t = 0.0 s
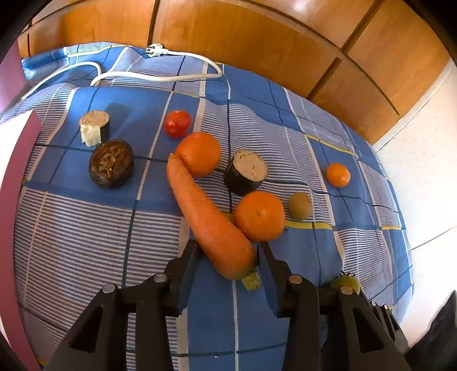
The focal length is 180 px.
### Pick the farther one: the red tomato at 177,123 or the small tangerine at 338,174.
The small tangerine.

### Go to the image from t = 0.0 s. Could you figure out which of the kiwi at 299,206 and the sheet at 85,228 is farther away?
The kiwi.

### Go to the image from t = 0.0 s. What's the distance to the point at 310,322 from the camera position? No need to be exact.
5 centimeters.

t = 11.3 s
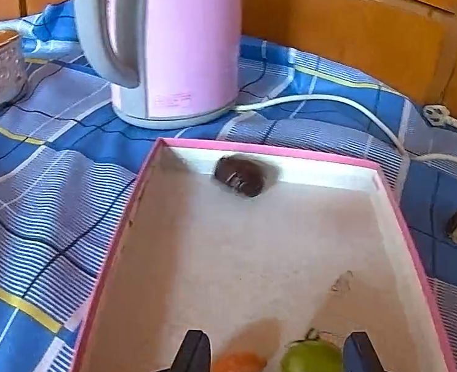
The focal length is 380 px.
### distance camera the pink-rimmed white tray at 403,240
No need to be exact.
23 centimeters.

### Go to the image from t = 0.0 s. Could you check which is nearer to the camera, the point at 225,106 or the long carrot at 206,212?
The long carrot at 206,212.

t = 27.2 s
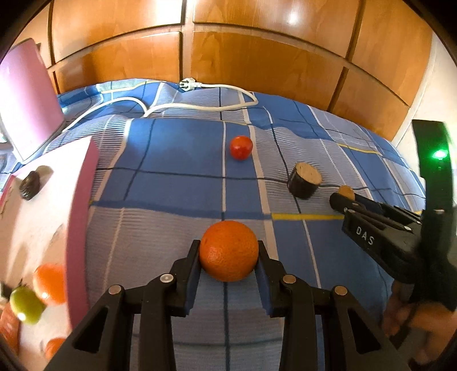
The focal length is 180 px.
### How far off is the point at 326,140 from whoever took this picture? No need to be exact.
26 centimeters.

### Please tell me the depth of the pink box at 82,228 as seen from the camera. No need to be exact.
11 centimeters.

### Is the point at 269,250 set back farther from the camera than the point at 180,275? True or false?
True.

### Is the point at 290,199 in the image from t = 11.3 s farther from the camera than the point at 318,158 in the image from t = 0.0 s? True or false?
True.

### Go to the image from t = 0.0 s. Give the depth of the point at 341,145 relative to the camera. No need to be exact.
29 centimeters.

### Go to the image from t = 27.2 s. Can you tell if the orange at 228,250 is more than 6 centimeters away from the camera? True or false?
True.

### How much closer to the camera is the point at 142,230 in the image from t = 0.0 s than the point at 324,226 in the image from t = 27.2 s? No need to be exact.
4 centimeters.

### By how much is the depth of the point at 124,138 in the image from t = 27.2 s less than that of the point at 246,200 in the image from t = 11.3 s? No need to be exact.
10 centimeters.

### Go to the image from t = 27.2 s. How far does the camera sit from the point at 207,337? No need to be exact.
9 centimeters.

